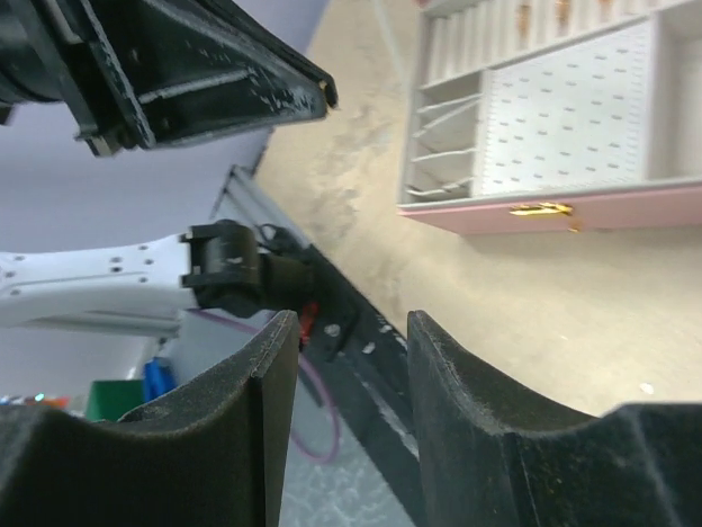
The spot at pixel x=96, y=377 sits deeper in the scene than the spot at pixel x=92, y=396, by 0.133 m.
The spot at pixel x=561, y=288 sits deeper in the scene than the spot at pixel x=575, y=131, by 0.066 m.
The spot at pixel x=363, y=456 sits deeper in the scene than the spot at pixel x=462, y=109, by 0.112 m.
Between the spot at pixel x=96, y=377 and the spot at pixel x=462, y=109, the distance is 0.881 m.
The estimated depth of the spot at pixel x=371, y=472 from the camera is 0.456 m.
The estimated distance from the spot at pixel x=92, y=396 to the spot at pixel x=371, y=472 is 0.566 m.
